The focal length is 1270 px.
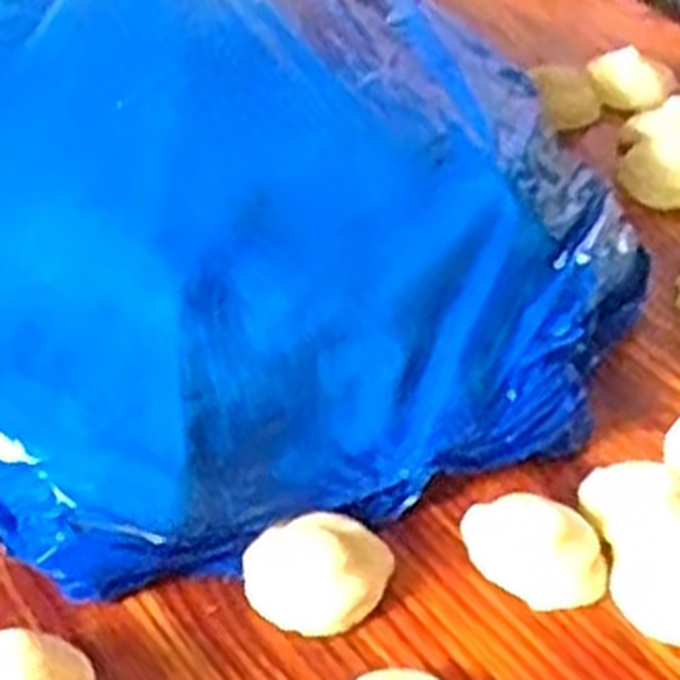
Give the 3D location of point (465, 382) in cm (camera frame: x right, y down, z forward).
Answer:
(8.0, 2.8, 83.2)

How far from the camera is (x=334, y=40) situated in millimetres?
1067

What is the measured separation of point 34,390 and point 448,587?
10.97 inches

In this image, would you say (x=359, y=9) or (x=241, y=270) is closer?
(x=241, y=270)

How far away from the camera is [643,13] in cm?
137.3

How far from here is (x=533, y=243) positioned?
0.892 meters

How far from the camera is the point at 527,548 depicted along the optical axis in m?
0.770

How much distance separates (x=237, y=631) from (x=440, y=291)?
0.264m

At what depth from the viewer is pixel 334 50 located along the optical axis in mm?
1049

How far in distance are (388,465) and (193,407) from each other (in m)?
0.132

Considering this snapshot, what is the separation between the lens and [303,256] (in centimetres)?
84.9

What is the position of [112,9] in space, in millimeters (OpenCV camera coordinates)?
(-186, -271, 1051)

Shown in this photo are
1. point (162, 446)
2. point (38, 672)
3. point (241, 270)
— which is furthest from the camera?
point (241, 270)

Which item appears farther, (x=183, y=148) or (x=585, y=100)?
(x=585, y=100)

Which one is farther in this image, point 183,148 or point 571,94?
point 571,94

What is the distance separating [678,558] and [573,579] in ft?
0.206

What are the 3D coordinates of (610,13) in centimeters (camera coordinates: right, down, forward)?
(27.7, -33.6, 137.3)

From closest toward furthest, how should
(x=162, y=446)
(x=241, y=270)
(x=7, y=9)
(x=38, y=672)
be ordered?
1. (x=38, y=672)
2. (x=162, y=446)
3. (x=241, y=270)
4. (x=7, y=9)

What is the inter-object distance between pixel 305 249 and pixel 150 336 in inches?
5.17

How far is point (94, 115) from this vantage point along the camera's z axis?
914 mm

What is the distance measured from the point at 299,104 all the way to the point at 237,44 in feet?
0.353

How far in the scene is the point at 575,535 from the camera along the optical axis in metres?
0.774

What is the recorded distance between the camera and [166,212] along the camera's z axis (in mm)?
851
